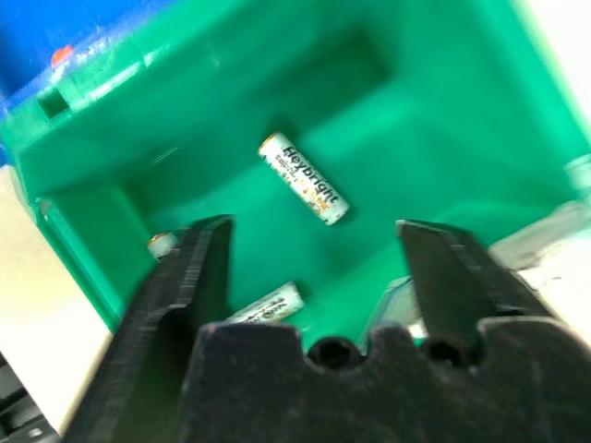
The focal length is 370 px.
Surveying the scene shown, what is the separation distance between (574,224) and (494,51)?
0.172ft

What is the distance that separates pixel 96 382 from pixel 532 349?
7.1 centimetres

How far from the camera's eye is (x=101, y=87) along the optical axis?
3.89 inches

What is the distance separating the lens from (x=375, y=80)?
0.176 meters

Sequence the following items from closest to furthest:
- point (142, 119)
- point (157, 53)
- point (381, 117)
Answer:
point (157, 53) < point (142, 119) < point (381, 117)

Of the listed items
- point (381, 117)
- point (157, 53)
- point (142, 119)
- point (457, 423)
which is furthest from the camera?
point (381, 117)

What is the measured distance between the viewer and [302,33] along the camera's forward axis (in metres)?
0.131

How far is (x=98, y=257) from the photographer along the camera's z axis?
13.8 cm

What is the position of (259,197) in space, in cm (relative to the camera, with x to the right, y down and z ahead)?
(-1.6, -1.2, 18.7)

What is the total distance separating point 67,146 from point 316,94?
11.1cm

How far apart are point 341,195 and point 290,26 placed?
0.088 metres

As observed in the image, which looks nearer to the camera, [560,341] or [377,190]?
[560,341]

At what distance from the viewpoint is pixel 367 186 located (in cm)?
18.3

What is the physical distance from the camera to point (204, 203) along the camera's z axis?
0.612 feet

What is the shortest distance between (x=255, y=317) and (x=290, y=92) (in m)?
0.111

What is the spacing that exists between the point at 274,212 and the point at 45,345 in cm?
14.8

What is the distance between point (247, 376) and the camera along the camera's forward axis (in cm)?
5.3

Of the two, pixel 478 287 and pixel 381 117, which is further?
pixel 381 117

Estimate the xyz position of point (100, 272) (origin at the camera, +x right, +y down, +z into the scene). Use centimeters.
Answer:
(-7.2, 1.9, 13.6)

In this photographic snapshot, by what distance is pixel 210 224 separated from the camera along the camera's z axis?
0.095 meters

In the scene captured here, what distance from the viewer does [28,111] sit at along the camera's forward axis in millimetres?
99

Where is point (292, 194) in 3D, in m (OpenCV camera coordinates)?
(0.001, -0.014, 0.187)

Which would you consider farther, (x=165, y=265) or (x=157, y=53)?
(x=157, y=53)
